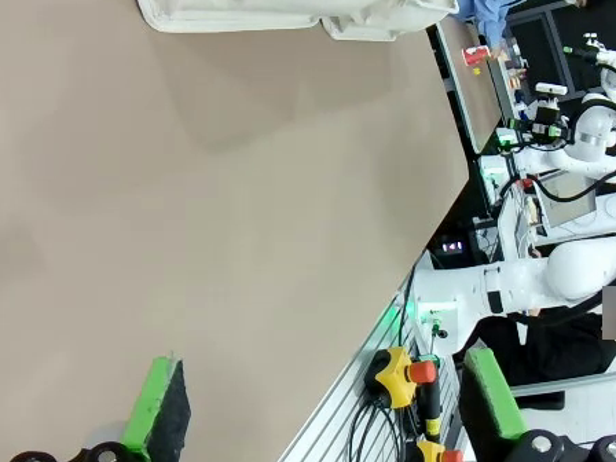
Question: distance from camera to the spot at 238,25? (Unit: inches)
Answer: 15.8 inches

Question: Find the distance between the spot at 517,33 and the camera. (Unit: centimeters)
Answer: 414.4 centimeters

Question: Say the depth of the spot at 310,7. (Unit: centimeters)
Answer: 42.3 centimeters

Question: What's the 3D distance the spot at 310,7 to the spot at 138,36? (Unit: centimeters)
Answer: 18.0 centimeters

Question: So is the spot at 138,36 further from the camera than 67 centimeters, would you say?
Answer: No

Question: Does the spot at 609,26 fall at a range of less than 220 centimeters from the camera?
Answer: No

